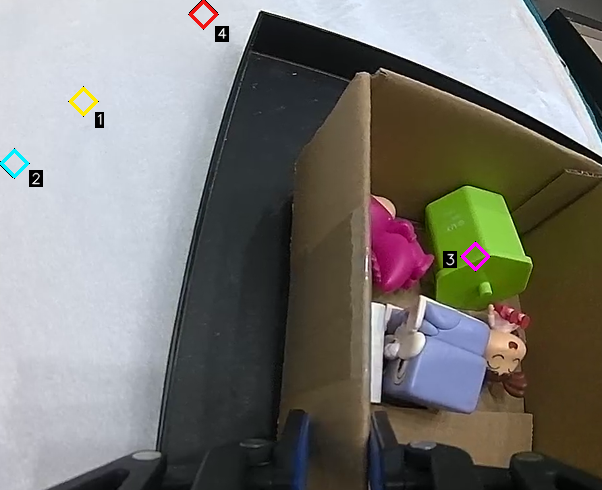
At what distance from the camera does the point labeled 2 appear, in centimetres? about 23.2 cm
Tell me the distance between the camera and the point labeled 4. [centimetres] about 31.9 cm
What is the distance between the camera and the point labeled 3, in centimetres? about 23.5 cm
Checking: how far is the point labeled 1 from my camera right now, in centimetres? about 26.1 cm
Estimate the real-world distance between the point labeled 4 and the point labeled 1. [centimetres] about 11.3 cm
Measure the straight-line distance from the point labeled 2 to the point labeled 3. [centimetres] about 24.9 cm
